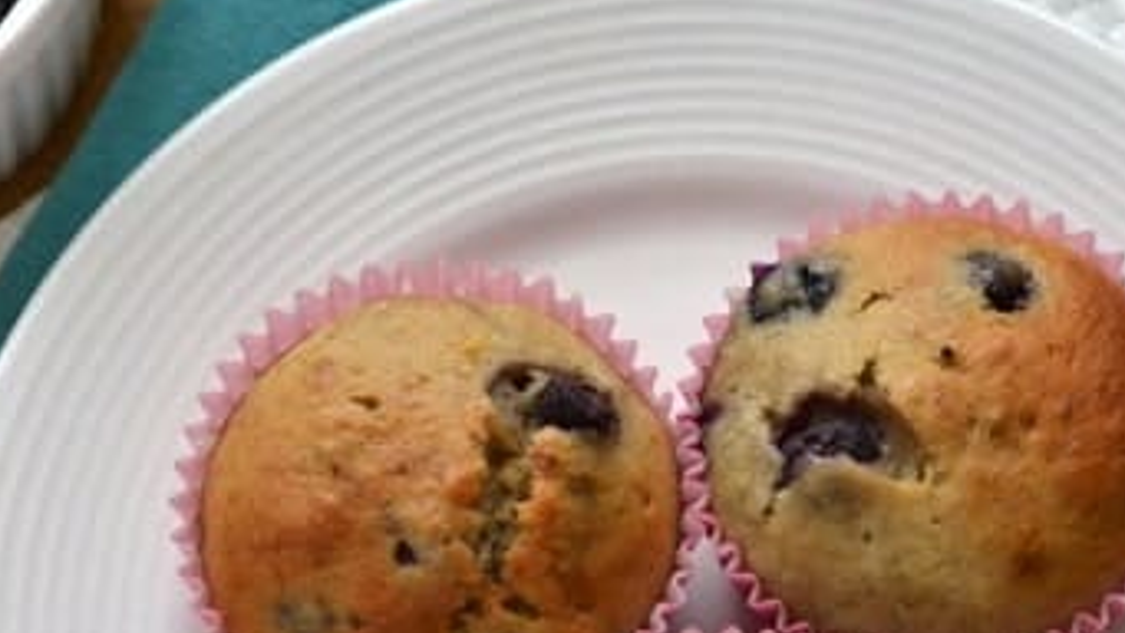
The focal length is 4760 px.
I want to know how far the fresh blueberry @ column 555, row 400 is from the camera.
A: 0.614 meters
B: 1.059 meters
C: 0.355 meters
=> A
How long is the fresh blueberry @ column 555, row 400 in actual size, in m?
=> 0.017 meters.
